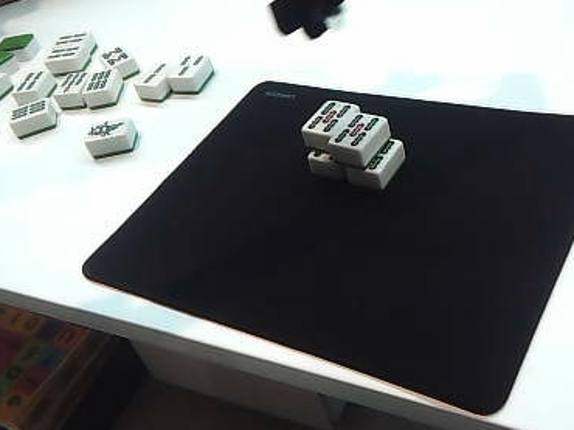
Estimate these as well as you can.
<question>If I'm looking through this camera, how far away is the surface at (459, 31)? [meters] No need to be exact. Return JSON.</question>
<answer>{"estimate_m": 0.72}</answer>
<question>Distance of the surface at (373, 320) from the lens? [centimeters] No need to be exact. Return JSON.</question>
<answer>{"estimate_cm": 47}</answer>
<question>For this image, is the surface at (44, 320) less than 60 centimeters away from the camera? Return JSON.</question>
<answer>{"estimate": false}</answer>
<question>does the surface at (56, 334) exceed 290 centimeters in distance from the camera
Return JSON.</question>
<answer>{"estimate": false}</answer>
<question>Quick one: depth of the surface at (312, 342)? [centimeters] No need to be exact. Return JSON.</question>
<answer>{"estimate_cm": 47}</answer>
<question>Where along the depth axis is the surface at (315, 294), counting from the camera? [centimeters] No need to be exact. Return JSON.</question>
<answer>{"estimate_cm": 50}</answer>
